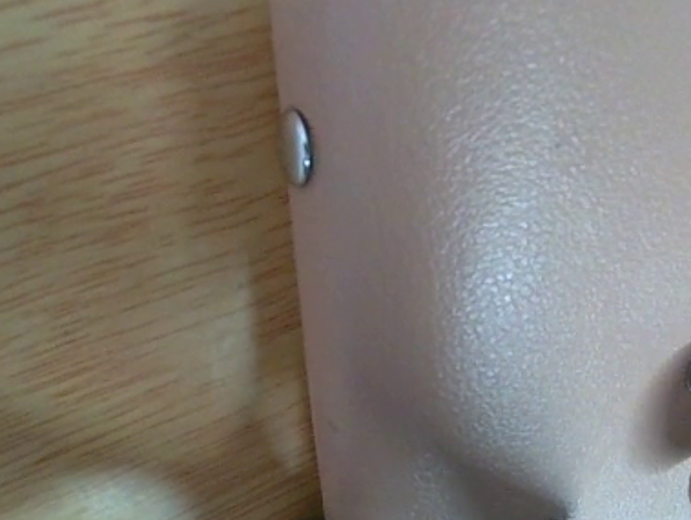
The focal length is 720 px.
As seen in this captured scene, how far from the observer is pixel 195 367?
3.12 inches

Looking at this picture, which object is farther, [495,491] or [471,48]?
[495,491]

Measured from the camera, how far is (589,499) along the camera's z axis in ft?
0.289

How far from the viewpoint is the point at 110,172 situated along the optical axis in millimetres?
69

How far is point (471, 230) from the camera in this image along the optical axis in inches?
2.53

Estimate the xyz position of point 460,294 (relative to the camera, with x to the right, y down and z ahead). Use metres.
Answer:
(0.011, 0.003, 0.067)

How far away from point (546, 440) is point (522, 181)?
1.29 inches

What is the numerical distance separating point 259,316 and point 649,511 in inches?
2.47

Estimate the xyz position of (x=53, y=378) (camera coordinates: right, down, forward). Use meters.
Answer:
(-0.029, 0.012, 0.073)

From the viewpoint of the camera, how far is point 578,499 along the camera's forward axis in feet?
0.286

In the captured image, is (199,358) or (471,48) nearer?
(471,48)

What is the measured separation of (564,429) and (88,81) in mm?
61

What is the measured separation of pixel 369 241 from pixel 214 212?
0.058 feet

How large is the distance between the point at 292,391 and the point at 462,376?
0.023 metres

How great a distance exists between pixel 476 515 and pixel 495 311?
27 mm

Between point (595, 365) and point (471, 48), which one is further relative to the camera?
point (595, 365)

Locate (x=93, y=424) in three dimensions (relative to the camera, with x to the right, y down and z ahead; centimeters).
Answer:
(-2.6, 1.7, 7.7)

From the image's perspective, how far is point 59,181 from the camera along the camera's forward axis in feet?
0.222

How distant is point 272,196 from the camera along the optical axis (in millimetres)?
76

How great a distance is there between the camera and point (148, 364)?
0.253ft

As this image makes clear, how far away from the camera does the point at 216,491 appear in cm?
8.6
